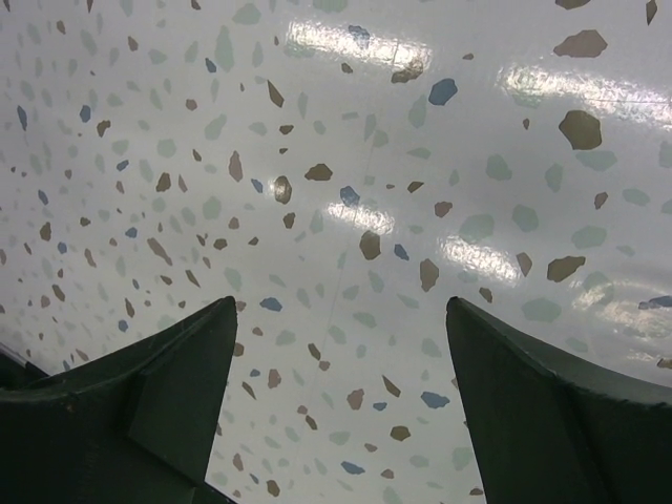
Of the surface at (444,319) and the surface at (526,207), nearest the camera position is the surface at (526,207).
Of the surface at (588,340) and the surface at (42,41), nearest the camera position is the surface at (588,340).
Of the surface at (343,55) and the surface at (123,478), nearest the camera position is the surface at (123,478).
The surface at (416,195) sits 9.5 in from the camera.
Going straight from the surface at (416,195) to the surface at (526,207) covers 2.4 in.
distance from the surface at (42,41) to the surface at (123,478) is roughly 15.7 in
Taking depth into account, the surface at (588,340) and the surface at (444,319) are 3.1 in apart.
